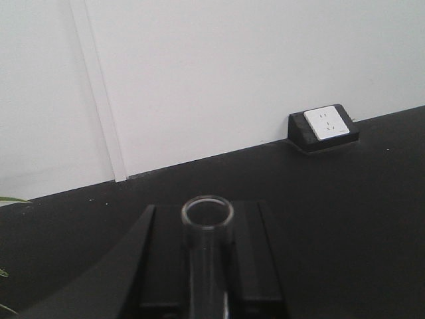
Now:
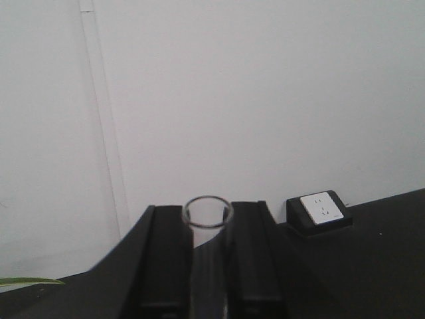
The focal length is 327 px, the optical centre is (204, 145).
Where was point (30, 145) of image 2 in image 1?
out of view
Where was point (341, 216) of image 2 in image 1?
[347, 131]
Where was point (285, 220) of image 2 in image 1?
[286, 136]
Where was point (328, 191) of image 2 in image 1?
[335, 105]
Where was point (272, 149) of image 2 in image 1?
[277, 56]
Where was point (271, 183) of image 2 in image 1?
[273, 96]
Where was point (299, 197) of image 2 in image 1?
[303, 112]
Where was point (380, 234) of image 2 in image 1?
[388, 149]
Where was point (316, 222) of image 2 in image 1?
[320, 138]
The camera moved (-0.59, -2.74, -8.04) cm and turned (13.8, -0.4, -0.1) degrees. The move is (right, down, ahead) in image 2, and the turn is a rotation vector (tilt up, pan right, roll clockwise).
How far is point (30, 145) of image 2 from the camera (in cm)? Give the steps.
Match in image 1: out of view, so can't triangulate
Estimated depth ≈ 68.1 cm
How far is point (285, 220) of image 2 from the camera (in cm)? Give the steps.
Match in image 1: (286, 136)
Lens distortion: small
Without the rotation = (286, 136) rotated by (-13.8, 0.4, 0.1) degrees = (290, 216)
Disparity in x = 290 - 285 = 5 px, too small to triangulate
Estimated depth ≈ 92.0 cm
